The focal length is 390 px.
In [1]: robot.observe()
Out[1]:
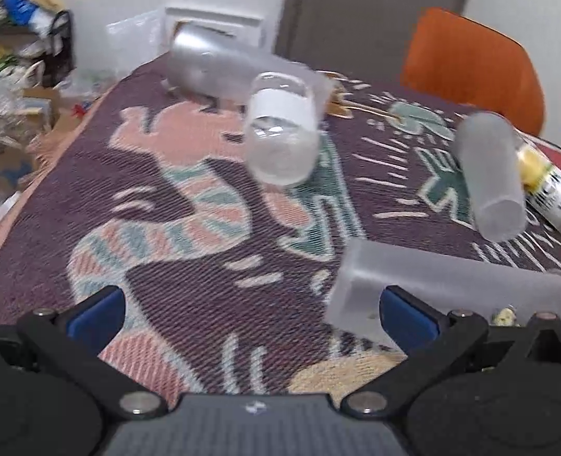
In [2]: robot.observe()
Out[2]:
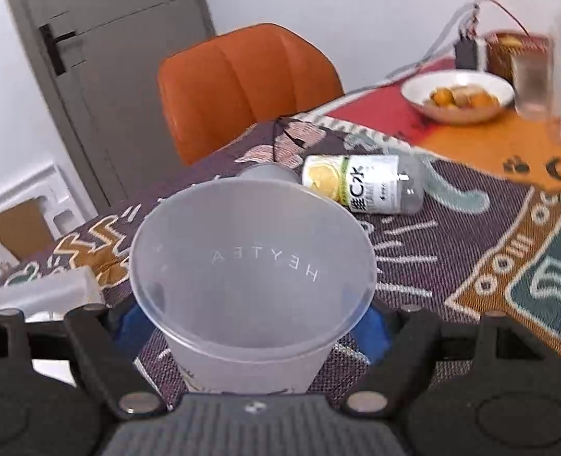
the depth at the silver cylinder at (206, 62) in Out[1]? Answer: roughly 39.3 cm
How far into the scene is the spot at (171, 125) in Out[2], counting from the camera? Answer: roughly 78.0 cm
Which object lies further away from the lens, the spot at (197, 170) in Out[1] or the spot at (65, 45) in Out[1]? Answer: the spot at (65, 45) in Out[1]
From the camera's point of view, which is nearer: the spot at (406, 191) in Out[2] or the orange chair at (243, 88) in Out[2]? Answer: the spot at (406, 191) in Out[2]
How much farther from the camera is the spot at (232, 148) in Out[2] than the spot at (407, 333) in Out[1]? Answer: 53.5 cm
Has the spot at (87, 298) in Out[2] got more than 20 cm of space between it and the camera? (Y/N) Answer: Y
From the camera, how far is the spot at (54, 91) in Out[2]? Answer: roughly 138.6 cm
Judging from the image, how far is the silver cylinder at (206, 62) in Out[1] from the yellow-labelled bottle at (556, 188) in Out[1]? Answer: roughly 44.1 cm
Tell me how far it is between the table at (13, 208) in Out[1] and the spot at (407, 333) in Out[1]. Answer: roughly 28.7 cm
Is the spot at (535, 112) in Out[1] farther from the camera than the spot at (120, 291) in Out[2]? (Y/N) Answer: Y
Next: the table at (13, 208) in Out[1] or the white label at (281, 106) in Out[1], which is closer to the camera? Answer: the table
